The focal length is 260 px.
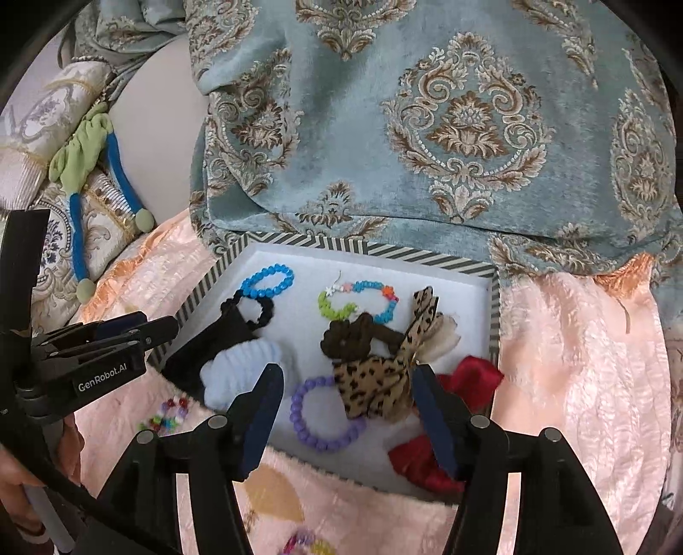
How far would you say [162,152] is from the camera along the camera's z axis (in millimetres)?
449

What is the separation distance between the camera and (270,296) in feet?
0.995

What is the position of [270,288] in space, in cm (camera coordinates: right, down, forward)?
(-9.1, -1.8, 31.7)

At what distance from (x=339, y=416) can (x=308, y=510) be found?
0.086 meters

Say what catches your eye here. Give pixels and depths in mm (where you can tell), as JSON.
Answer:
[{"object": "teal damask cushion", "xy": [448, 120], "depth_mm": 246}, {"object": "mixed bead bracelet", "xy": [169, 416]}, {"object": "black pouch", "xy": [201, 346], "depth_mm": 221}, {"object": "blue bead bracelet", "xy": [268, 281]}, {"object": "purple bracelet", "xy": [325, 419]}, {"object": "brown scrunchie", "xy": [354, 337], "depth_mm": 233}]

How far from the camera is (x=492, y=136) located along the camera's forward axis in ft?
0.759

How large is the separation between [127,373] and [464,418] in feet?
0.521

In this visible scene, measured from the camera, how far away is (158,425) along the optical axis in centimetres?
20.6

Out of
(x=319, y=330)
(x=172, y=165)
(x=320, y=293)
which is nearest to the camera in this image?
(x=319, y=330)

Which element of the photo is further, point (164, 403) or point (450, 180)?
point (450, 180)

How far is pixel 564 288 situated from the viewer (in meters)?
0.218

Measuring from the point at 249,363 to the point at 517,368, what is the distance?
0.230 meters

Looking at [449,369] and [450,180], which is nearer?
[449,369]

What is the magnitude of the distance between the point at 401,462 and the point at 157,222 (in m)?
0.865

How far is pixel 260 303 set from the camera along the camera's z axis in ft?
0.981

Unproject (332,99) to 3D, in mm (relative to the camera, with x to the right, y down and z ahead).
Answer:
(-16, -272, 275)

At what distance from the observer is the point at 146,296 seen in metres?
0.363

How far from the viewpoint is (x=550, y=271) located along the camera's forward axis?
9.23 inches
